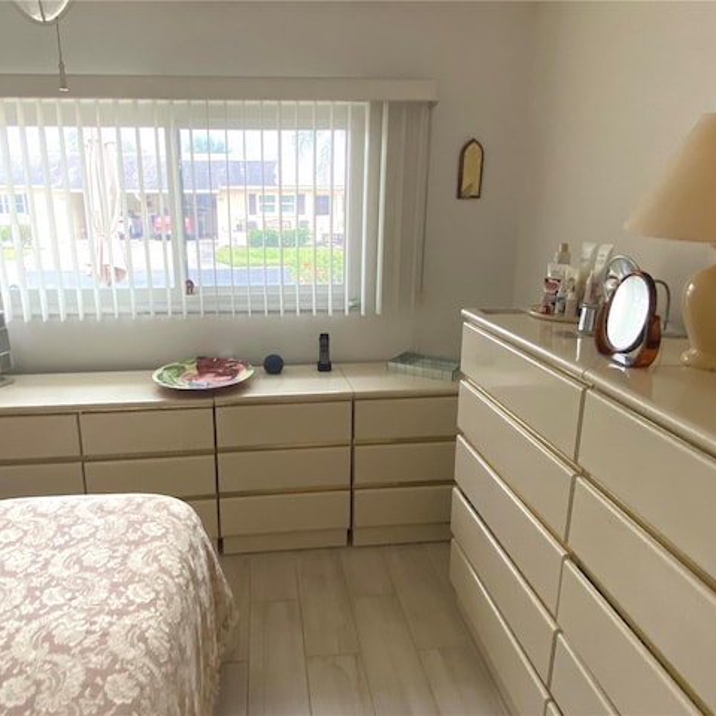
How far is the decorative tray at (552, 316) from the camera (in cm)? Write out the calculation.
Edge pixels: (526, 312), (577, 321)
Actual span ≈ 15.4 cm
Span in pixels = √((577 − 526)² + (321 − 312)²) = 52 px
Focal length ≈ 560 px
Depth = focal length × actual span ÷ span in pixels = 560 × 15.4 ÷ 52 = 165.8 cm
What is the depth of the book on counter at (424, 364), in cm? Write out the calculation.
Edge pixels: (389, 359), (459, 371)
Actual span ≈ 31.1 cm
Span in pixels = √((459 − 389)² + (371 − 359)²) = 71 px
Depth = focal length × actual span ÷ span in pixels = 560 × 31.1 ÷ 71 = 245.3 cm
